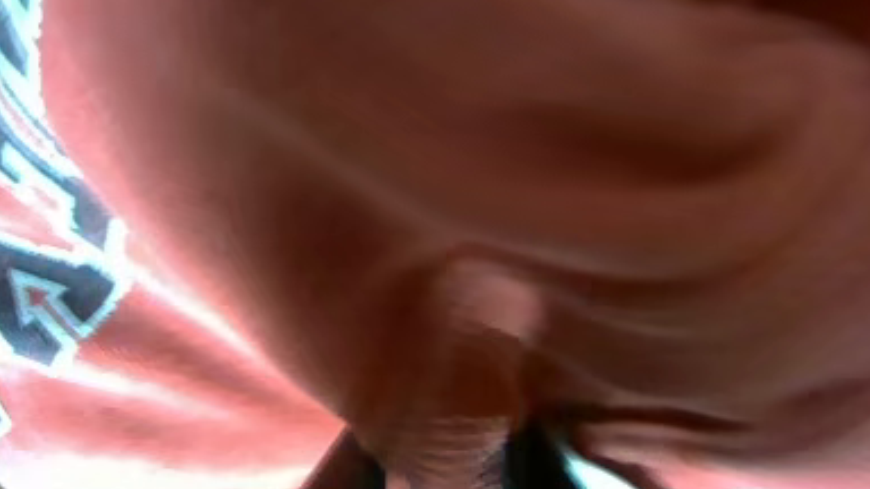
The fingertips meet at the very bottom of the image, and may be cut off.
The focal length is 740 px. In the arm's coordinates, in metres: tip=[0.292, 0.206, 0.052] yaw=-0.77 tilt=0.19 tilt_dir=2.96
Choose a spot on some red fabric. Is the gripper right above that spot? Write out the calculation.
Red fabric: at (424, 123)
Spot straight below the gripper: (449, 416)
Gap right in the image ≈ -0.007 m
Gap up in the image ≈ 0.036 m
Image right, in the arm's axes = (cos(yaw), sin(yaw)) = (cos(-0.77), sin(-0.77)) = (0.718, -0.696)
Image up, in the arm's axes = (-sin(yaw), cos(yaw)) = (0.696, 0.718)
Move = gap right × image right + gap up × image up = -0.007 × (0.718, -0.696) + 0.036 × (0.696, 0.718) = (0.020, 0.031) m
Target = tip + move = (0.292, 0.206) + (0.020, 0.031) = (0.312, 0.237) m
Length of the move = √(0.020² + 0.031²) = 0.037 m
Lined up (within 0.02 m)? 0.037 ≥ 0.02, so no
